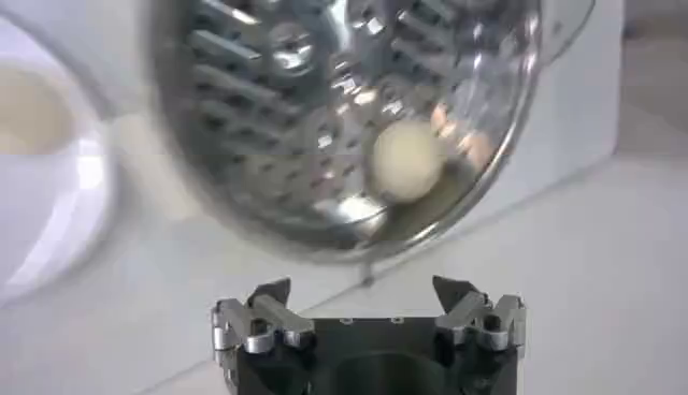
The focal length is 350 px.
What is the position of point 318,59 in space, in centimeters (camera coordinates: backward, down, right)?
(-29.5, -12.1, -2.3)

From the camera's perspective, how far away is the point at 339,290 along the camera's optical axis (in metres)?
0.557

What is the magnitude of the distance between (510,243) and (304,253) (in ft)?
1.409

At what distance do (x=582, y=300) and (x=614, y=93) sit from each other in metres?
0.434

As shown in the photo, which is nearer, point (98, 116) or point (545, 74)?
point (98, 116)

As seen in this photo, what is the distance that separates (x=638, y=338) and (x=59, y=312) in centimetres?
67.5

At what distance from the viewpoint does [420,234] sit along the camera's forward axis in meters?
0.300

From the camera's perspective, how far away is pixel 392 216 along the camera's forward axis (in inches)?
13.06

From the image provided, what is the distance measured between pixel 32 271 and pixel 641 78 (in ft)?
4.312

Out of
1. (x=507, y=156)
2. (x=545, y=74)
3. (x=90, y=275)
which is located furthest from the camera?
(x=545, y=74)

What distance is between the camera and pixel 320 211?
337mm

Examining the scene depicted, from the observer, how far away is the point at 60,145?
0.360 metres

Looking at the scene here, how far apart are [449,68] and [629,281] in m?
0.370

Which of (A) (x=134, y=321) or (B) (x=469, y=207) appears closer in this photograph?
(B) (x=469, y=207)

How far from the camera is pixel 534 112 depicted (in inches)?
23.19

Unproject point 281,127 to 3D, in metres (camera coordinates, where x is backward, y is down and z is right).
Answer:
(-0.305, -0.065, -0.057)

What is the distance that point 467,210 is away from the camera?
0.308 m

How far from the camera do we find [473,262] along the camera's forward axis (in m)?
0.555

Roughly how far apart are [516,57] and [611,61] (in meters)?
0.476

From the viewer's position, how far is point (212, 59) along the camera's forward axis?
26.9 cm

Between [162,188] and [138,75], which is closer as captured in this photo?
[162,188]

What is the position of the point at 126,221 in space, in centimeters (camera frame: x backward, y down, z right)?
(-41.8, 2.3, -26.5)

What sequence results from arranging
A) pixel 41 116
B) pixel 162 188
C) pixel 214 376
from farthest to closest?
pixel 214 376
pixel 41 116
pixel 162 188
